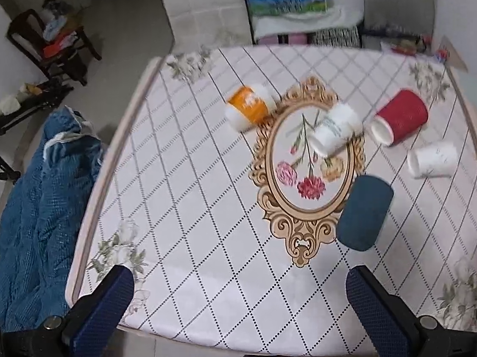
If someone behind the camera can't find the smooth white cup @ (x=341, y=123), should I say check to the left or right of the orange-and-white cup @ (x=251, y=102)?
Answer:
right
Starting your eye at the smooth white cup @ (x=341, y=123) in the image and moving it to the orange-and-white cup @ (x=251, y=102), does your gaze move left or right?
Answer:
left
